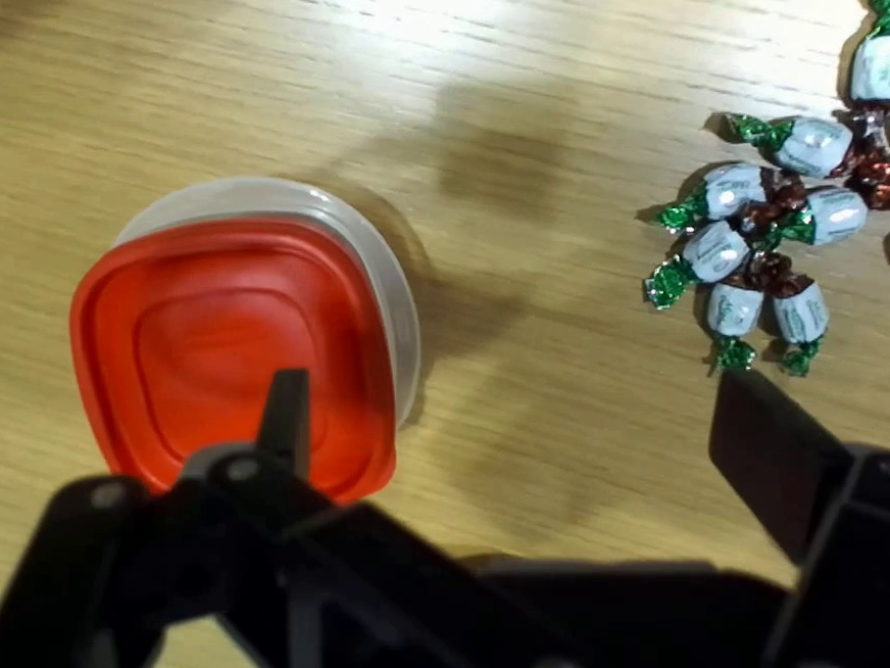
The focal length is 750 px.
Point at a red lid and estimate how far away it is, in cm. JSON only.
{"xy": [215, 351], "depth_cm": 27.2}
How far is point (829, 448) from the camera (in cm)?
12.7
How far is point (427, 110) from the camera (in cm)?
31.1
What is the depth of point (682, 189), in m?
0.31
